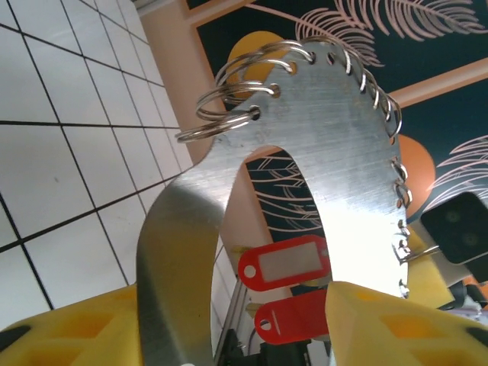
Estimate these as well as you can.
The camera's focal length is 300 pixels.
How far must the end effector move forward until its tips are level with the red-headed key @ <293, 261>?
Answer:
34 millimeters
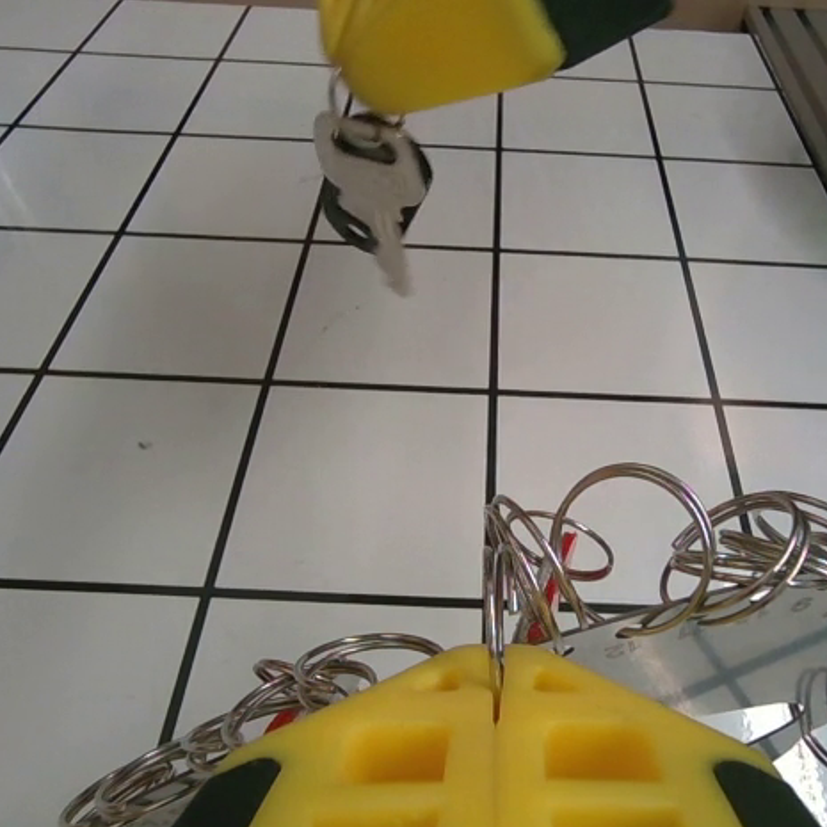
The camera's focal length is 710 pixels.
How far must the end effector move forward until its tips are level with the key @ <377, 173>?
Answer:
85 millimeters
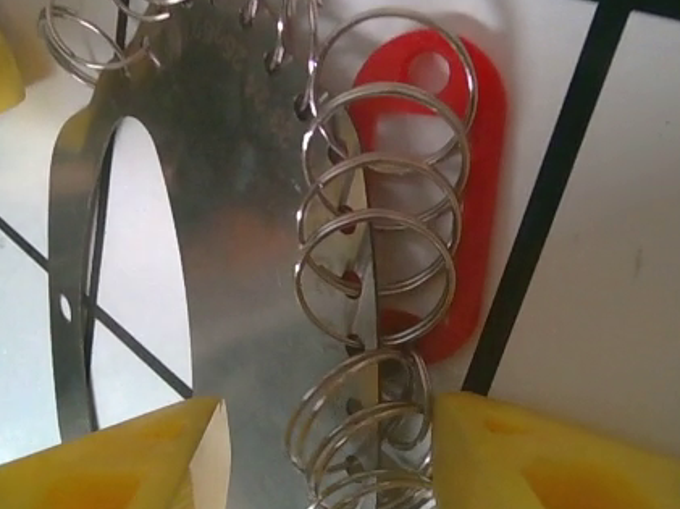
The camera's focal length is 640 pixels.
How far must the end effector move forward until its tips are level with the red key tag @ <393, 60>?
Answer:
27 millimeters
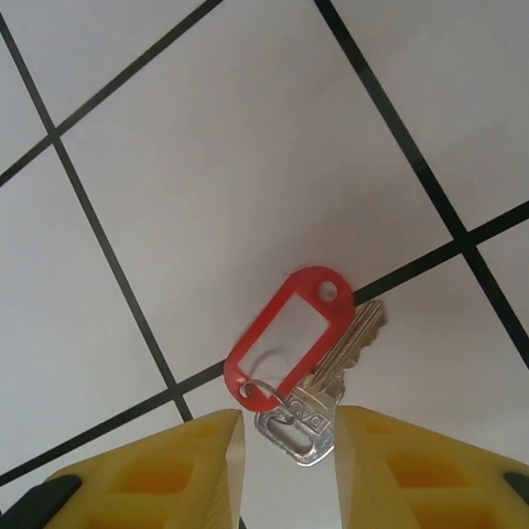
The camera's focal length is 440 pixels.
How far must the end effector move forward until its tips are level with the red-tagged key @ <305, 319>?
Answer:
40 millimeters
